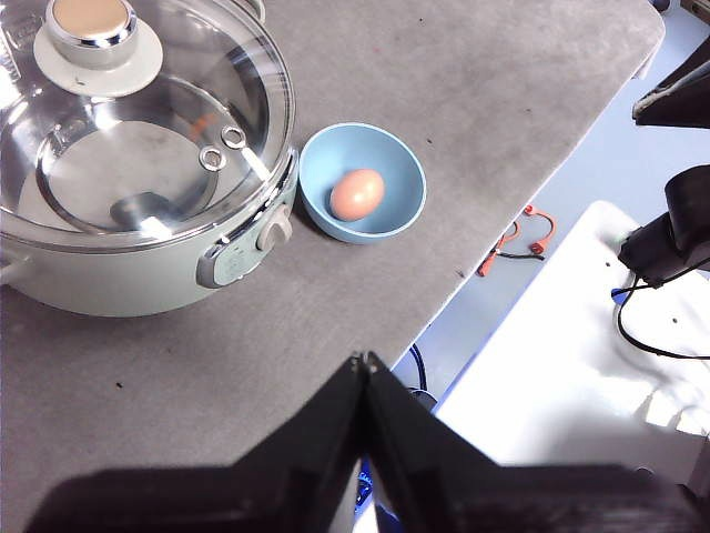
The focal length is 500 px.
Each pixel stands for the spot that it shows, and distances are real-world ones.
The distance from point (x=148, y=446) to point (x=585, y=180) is 158 cm.
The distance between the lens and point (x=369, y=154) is 49 cm.
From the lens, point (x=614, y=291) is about 53 cm away.
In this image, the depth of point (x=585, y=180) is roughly 163 cm.
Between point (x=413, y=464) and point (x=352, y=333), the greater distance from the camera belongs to point (x=352, y=333).
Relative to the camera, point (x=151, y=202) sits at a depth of 42 cm.
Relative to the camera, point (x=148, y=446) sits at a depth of 38 cm.
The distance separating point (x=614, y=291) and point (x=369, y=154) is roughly 29 cm.
